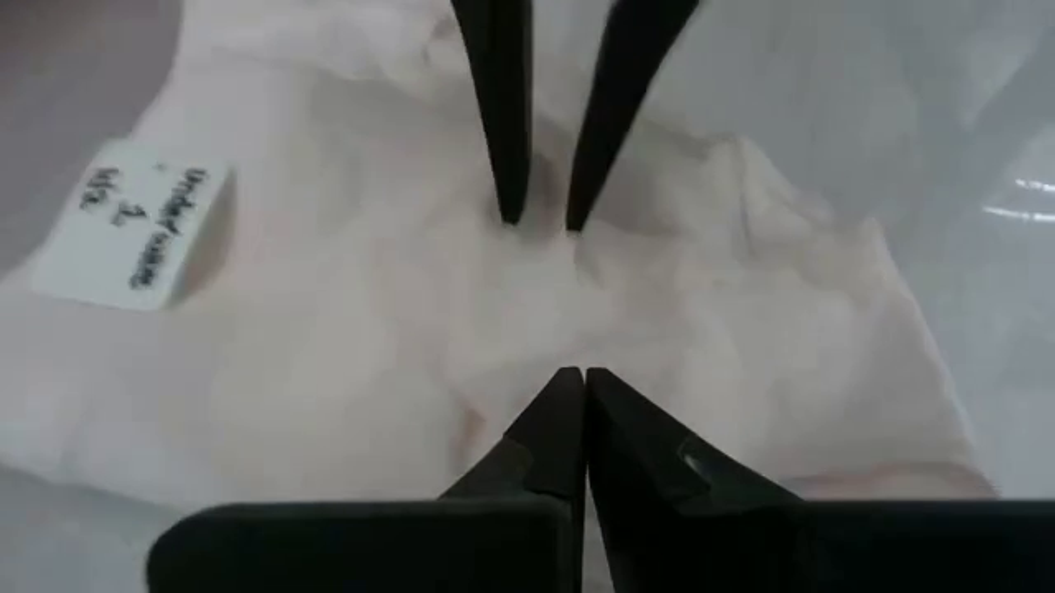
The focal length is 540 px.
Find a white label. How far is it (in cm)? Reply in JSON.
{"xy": [140, 226], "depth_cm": 13.4}
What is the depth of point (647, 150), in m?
0.17
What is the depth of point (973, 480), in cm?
11.7
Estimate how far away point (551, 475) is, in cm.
6.3
